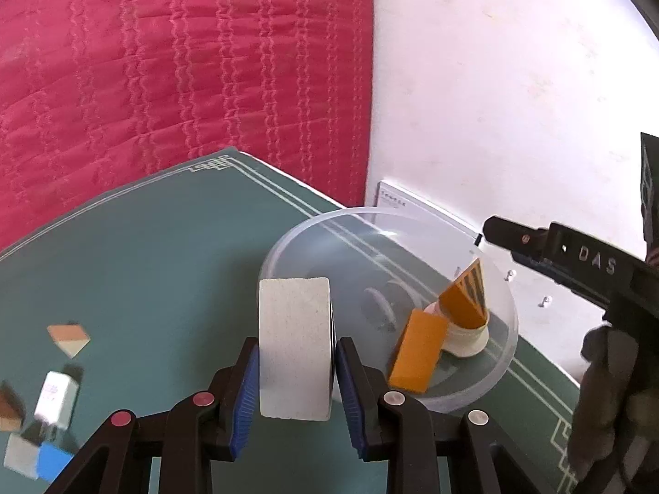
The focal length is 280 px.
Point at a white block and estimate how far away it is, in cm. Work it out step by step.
Position in the image: (295, 316)
Opposite edges: (259, 350), (333, 349)
Apparent size = √((333 − 259)² + (350 − 349)²) = 74 px
Actual size ≈ 3.0 cm
Depth = focal length × actual size / apparent size = 280 × 3.0 / 74 = 11.4 cm
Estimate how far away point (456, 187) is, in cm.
71.6
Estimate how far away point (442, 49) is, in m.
0.517
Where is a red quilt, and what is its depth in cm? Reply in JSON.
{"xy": [98, 69], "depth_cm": 31.7}
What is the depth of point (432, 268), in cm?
28.3
